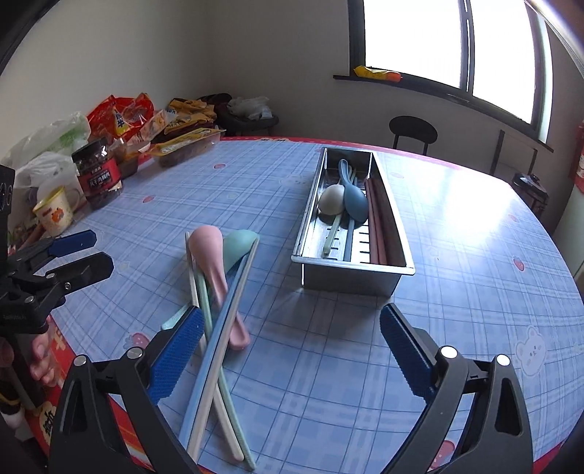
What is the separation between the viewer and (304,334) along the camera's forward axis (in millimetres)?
163

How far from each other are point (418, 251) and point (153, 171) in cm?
57.0

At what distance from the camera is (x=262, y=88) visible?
1093 millimetres

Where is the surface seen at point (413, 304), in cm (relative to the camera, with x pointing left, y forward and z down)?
(-11.0, 17.4, 5.6)

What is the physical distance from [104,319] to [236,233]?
0.178 m

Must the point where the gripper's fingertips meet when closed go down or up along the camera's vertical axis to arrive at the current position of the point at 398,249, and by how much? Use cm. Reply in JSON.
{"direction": "up", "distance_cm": 3.0}

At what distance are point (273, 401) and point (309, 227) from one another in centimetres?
14.9

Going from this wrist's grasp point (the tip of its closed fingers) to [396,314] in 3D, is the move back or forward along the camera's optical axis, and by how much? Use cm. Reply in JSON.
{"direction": "back", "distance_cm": 3.8}

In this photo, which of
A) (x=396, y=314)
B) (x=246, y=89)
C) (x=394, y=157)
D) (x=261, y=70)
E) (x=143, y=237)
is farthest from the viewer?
(x=246, y=89)

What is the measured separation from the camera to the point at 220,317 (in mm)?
160

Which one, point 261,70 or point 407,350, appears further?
point 261,70

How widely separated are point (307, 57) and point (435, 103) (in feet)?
2.425

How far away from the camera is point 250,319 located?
17.5cm

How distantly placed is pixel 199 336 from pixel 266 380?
6.7 centimetres

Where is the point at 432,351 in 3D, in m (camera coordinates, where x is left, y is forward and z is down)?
(-0.053, 0.065, 0.041)

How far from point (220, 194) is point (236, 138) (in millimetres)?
362

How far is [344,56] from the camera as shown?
864 mm

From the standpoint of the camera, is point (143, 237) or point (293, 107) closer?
point (143, 237)

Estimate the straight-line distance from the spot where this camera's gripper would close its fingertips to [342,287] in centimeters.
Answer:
7.0

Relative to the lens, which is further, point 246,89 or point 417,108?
point 246,89

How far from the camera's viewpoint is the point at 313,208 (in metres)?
0.233

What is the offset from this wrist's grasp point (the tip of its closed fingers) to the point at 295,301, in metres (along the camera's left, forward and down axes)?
(-0.003, 0.058, 0.014)

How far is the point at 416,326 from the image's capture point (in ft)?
0.518

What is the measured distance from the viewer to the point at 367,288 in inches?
7.09

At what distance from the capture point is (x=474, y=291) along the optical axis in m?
0.174

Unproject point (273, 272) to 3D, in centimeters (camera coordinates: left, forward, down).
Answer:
(1.6, 21.3, 2.9)

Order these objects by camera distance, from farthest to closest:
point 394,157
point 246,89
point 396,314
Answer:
point 246,89 > point 394,157 > point 396,314
